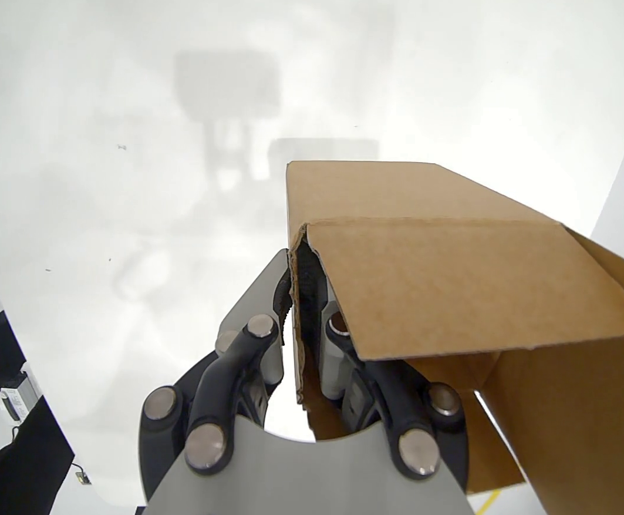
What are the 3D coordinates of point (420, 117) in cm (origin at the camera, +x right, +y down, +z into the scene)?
(8.7, -11.4, 22.2)

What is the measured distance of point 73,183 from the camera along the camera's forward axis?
0.21 metres

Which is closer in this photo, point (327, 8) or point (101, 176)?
point (327, 8)

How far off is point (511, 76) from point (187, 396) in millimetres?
307

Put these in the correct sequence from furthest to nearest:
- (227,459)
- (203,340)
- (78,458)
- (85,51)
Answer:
(78,458), (203,340), (85,51), (227,459)

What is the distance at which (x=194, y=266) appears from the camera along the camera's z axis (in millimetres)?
252

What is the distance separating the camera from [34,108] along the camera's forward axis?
0.612ft

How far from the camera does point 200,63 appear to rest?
189 millimetres

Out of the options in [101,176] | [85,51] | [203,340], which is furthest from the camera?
[203,340]

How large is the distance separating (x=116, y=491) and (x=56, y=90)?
491 mm

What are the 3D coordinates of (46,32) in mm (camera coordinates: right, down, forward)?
(-175, -148, 169)

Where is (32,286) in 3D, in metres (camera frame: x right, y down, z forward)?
(-0.245, 0.026, 0.240)

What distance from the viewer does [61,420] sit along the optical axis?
30.8 centimetres

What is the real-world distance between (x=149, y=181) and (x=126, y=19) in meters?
0.11

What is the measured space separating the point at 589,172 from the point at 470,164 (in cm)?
14.1

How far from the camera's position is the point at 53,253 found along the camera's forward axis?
23.1 centimetres

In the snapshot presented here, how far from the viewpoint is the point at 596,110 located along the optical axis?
232mm

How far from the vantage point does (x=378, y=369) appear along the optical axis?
2.84 inches

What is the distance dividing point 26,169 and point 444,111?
0.33 m

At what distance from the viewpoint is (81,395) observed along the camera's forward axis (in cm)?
29.6

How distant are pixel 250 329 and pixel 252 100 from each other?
0.18 m

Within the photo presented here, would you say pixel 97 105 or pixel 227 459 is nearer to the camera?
pixel 227 459

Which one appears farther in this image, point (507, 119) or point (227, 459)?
point (507, 119)
